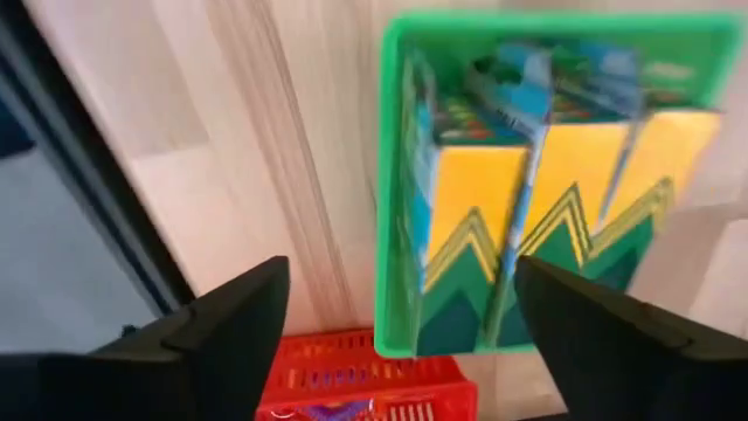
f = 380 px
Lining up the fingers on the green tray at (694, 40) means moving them 5in right and 3in up.
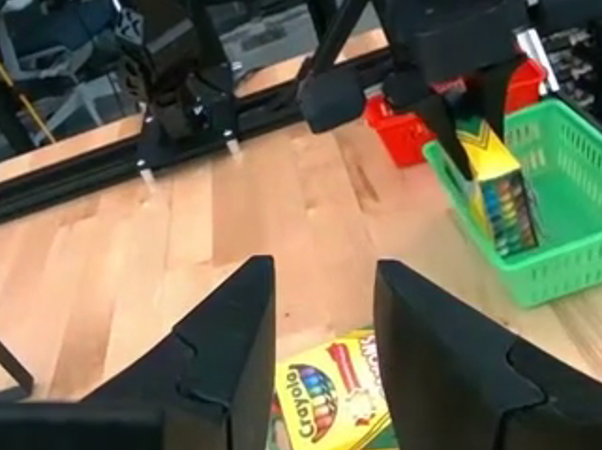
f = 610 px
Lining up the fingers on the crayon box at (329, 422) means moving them 1in right and 8in down.
